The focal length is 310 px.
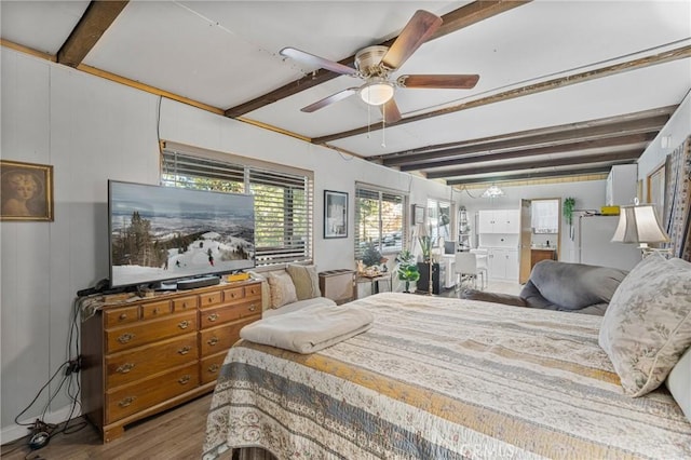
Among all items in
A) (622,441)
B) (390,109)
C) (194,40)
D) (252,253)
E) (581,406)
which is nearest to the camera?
(622,441)

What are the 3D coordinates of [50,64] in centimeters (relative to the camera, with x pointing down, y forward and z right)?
(-118, 220, -210)

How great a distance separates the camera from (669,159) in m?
3.07

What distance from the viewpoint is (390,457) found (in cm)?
102

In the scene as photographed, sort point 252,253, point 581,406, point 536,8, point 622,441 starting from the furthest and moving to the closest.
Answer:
point 252,253 → point 536,8 → point 581,406 → point 622,441

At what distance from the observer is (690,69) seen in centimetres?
245

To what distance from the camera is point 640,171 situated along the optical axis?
517 centimetres

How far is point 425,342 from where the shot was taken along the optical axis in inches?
59.1

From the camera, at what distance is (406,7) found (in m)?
1.72

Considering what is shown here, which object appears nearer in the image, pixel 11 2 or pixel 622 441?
pixel 622 441

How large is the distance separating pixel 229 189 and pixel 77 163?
50.8 inches

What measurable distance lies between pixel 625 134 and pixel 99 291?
6.21 meters

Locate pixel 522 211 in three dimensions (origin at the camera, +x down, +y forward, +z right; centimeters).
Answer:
(-47, 765, 437)

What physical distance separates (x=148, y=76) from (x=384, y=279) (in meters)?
4.31

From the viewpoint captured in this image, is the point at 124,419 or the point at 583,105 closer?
the point at 124,419

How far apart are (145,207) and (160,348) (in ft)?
3.47

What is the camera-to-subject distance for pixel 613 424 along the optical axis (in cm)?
87

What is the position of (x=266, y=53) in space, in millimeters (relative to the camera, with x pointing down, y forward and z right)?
(-1242, 2174, -559)

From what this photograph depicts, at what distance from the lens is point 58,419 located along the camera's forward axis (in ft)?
7.32

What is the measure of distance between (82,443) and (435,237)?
703cm

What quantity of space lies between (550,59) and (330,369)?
257 cm

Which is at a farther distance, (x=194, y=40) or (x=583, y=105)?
(x=583, y=105)

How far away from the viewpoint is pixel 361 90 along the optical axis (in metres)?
2.11
